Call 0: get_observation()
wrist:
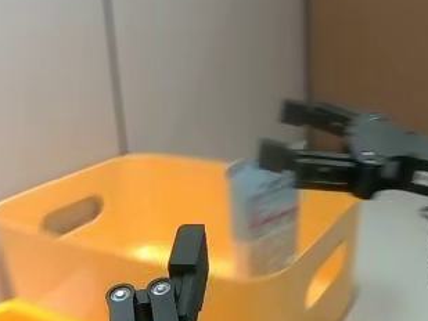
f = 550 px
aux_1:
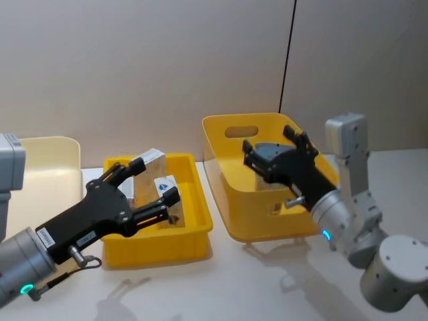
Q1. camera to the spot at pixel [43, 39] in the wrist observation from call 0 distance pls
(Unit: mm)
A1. 543

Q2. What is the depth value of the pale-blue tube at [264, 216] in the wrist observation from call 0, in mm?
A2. 424

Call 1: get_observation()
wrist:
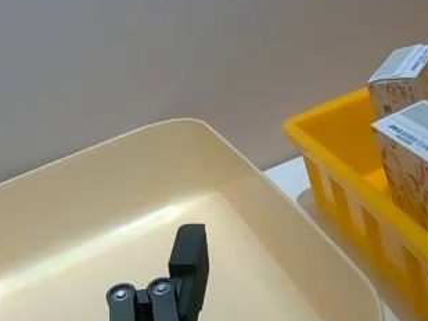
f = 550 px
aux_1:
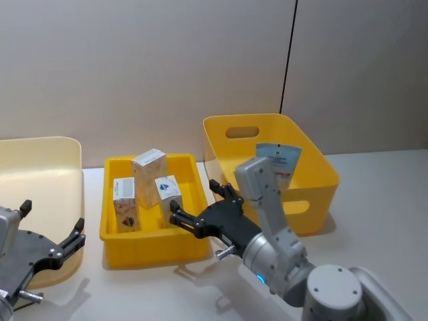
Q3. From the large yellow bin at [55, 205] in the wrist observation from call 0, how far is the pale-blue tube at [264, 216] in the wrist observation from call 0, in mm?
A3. 246

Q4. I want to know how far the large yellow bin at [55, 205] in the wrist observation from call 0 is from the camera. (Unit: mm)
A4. 575

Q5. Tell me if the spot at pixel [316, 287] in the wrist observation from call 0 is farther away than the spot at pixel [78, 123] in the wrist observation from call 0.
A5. No

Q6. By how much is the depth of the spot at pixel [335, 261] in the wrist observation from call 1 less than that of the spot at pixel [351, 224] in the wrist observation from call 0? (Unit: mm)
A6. 208

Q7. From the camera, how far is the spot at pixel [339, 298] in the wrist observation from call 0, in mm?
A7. 489

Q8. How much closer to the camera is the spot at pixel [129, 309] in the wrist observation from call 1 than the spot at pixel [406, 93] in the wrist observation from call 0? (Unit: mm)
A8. 698

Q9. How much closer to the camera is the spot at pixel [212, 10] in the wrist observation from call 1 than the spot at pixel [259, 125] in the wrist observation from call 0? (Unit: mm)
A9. 430

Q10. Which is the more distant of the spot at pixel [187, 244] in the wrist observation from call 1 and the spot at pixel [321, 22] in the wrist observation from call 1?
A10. spot at pixel [321, 22] in the wrist observation from call 1

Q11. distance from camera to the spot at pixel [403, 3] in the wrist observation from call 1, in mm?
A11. 489

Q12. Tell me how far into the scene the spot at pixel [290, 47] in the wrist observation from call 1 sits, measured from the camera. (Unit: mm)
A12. 481

